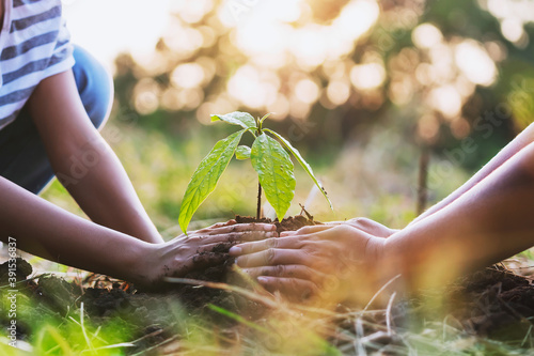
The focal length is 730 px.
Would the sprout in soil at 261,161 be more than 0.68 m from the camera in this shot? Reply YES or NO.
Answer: YES
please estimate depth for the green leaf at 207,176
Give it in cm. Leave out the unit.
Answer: 87.5
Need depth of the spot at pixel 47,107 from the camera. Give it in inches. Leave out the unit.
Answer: 43.6
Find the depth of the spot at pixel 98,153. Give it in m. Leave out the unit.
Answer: 1.118
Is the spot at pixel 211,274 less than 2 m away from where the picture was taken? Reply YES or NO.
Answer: YES
